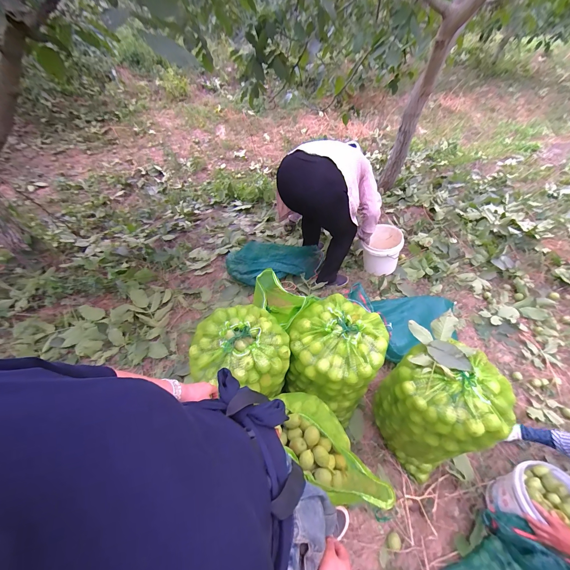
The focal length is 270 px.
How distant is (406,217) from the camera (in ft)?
7.637

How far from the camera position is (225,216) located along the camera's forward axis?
9.115 ft

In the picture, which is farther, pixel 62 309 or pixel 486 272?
pixel 486 272

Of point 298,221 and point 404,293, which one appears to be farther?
point 298,221

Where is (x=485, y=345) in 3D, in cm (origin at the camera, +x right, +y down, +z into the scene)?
(120.1, 36.1, 162.6)

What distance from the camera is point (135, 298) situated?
5.603 feet

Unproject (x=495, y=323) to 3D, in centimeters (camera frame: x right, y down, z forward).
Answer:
(132.6, 24.1, 171.1)

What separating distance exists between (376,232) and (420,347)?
3.860ft

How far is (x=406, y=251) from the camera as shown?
2066 millimetres

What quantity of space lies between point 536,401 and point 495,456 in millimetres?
428

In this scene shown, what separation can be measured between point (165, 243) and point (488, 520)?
2.527 meters

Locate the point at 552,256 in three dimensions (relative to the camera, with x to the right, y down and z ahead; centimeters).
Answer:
(207.7, -22.1, 211.0)

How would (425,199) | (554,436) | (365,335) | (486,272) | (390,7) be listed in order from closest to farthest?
(365,335) < (554,436) < (390,7) < (486,272) < (425,199)

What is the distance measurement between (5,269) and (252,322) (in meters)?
2.339

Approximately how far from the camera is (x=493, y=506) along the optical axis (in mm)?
1087

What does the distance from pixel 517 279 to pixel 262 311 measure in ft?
6.431

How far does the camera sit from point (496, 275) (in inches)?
77.14

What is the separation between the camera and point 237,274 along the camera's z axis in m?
1.829

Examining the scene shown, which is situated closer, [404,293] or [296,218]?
[404,293]

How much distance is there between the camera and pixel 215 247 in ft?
7.134

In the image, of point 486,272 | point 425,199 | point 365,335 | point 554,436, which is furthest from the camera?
point 425,199

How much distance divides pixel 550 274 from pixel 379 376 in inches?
62.89

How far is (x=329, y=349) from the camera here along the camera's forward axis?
954mm
